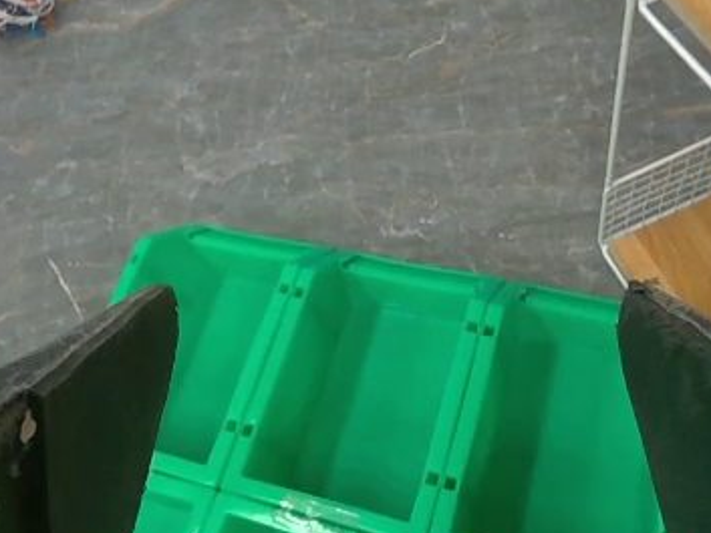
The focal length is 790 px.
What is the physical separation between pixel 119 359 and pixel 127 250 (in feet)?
1.765

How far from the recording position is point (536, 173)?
1.929ft

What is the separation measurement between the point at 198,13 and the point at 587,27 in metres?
0.368

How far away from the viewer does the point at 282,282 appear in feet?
1.647

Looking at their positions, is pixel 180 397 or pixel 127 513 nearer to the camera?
pixel 127 513

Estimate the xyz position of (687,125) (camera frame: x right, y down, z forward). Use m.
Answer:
(0.253, -0.107, 0.577)

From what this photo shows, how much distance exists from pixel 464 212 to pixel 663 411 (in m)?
0.468

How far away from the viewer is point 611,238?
0.543 meters

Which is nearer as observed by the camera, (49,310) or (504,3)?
(49,310)

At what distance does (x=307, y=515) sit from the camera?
0.432m

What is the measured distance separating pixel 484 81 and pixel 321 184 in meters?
0.160

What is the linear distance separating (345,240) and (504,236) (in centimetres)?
12.0

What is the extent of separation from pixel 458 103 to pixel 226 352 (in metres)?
0.269

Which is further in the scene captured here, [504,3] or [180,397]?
[504,3]

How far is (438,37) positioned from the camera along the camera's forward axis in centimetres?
67.4

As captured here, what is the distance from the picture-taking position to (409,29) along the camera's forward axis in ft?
2.248

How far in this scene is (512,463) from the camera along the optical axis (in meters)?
0.493

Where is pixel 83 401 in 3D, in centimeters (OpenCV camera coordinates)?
(-3.7, 1.8, 11.1)

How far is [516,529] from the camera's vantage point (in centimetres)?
47.5

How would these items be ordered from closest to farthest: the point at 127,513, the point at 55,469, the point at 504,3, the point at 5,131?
the point at 55,469, the point at 127,513, the point at 504,3, the point at 5,131

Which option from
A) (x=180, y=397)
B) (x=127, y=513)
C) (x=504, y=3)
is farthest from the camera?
(x=504, y=3)

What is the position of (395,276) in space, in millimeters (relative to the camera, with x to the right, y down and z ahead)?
(27, 6, 526)

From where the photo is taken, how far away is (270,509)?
43.9 centimetres
